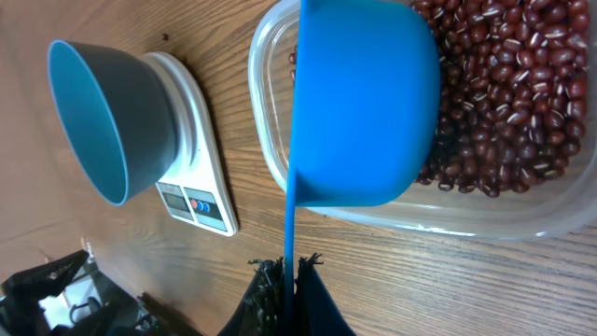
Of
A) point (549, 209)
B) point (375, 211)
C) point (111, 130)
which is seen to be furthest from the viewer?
point (111, 130)

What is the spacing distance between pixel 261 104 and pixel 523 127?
127 millimetres

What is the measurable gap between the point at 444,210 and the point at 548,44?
0.076 meters

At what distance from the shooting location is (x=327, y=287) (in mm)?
300

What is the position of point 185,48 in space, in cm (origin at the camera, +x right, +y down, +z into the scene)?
(-12.0, -12.8, 32.6)

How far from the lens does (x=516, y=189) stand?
0.124 metres

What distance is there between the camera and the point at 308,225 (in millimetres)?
290

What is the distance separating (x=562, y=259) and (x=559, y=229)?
9.2 centimetres

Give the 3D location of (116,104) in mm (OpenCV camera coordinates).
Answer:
(-149, -52, 249)

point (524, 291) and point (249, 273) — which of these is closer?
point (524, 291)

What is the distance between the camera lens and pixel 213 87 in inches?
12.44

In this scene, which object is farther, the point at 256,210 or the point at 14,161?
the point at 14,161

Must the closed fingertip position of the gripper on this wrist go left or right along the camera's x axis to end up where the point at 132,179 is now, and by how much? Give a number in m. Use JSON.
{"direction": "left", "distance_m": 0.149}

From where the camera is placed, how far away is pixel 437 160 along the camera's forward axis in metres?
0.144

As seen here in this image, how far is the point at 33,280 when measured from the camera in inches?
15.01

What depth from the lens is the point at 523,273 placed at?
0.182 metres

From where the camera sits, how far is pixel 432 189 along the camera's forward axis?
0.494 ft

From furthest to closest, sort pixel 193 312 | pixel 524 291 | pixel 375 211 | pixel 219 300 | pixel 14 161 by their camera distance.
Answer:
pixel 14 161 → pixel 193 312 → pixel 219 300 → pixel 524 291 → pixel 375 211

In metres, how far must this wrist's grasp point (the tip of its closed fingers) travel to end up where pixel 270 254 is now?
0.261

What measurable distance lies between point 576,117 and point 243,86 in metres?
0.240

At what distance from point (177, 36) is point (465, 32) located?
294mm

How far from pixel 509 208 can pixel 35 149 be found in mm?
1140

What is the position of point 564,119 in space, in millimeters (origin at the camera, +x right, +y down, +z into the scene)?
(103, -18, 115)

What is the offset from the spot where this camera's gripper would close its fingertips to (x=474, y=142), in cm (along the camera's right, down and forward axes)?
(8.0, -4.6, 4.1)

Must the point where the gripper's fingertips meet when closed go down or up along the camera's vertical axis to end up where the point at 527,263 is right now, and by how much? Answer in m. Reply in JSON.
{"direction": "down", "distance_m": 0.023}

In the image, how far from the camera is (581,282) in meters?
0.165
